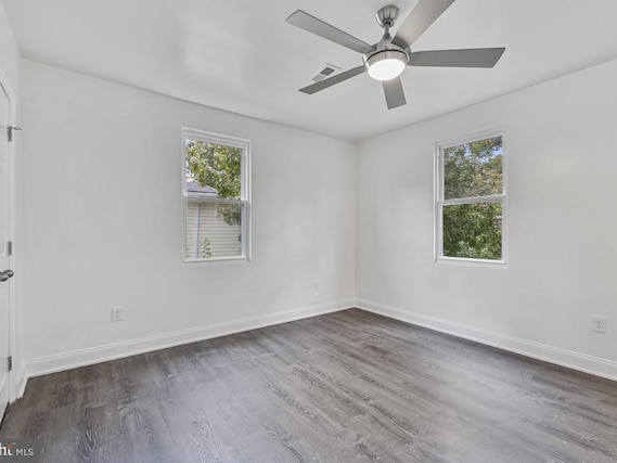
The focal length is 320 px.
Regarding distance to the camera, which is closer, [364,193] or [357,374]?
[357,374]

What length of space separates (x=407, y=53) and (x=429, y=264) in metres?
2.62

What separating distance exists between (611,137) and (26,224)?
4.76 metres

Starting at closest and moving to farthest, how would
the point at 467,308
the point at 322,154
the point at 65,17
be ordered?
1. the point at 65,17
2. the point at 467,308
3. the point at 322,154

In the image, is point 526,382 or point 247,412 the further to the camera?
point 526,382

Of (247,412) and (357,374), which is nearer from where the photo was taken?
(247,412)

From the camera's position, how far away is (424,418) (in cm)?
204

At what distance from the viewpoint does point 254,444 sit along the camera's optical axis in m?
1.80

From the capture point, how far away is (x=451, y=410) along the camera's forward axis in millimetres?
2124

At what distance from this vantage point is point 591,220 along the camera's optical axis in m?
2.68

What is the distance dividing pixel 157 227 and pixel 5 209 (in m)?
1.20

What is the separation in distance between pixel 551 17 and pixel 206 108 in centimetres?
305

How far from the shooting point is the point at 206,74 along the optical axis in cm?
278

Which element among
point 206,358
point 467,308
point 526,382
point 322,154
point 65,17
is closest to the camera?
point 65,17

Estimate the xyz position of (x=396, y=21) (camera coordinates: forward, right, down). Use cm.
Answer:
(206, 57, -136)

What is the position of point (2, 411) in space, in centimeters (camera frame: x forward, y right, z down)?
(199, -190, 112)

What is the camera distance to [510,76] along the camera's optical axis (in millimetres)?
2817

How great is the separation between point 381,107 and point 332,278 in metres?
2.39

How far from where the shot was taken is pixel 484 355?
3.04 metres

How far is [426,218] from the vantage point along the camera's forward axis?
3.92 m

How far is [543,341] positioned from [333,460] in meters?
2.41

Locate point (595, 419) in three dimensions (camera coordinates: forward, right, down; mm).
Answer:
(2026, 1834, 1196)

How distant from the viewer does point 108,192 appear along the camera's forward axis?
2920mm
